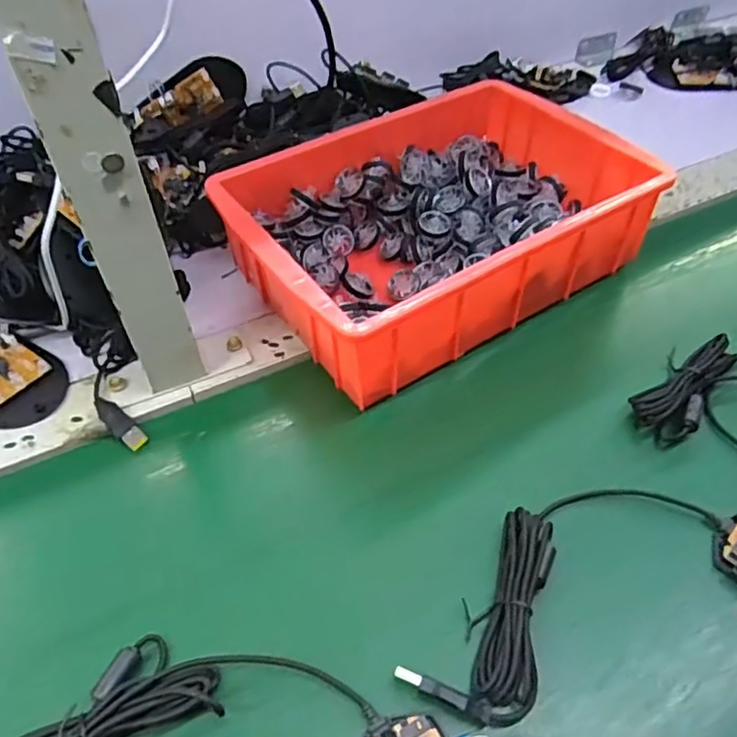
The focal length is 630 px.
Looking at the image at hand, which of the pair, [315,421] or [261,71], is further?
[261,71]

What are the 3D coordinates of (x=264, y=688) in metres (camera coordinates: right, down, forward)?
(-0.051, 0.157, 0.310)

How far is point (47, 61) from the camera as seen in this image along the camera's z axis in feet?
0.877

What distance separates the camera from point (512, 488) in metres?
0.414

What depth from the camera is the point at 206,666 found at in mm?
312

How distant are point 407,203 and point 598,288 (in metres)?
0.172

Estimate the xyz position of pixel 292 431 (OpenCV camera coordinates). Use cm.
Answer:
(-5.2, 4.3, 43.1)

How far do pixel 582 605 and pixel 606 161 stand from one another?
337 millimetres

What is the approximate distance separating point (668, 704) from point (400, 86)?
0.548m

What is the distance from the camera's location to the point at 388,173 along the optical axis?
0.525 m

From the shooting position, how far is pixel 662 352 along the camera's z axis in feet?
1.513

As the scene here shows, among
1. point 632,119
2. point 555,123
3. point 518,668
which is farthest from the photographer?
point 632,119

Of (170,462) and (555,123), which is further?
(555,123)

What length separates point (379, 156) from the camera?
0.530m

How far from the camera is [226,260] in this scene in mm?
524

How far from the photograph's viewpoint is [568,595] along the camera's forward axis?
34.2 cm

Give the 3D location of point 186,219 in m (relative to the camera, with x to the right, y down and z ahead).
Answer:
(-0.151, -0.123, 0.522)

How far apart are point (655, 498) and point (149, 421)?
1.061 feet

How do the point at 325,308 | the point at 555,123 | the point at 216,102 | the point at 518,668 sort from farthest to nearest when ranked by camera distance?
the point at 216,102
the point at 555,123
the point at 325,308
the point at 518,668

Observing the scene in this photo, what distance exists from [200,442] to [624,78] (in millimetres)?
642

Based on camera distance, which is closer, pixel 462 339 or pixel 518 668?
pixel 518 668

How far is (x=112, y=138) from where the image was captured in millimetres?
302

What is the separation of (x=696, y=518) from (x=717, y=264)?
0.769ft
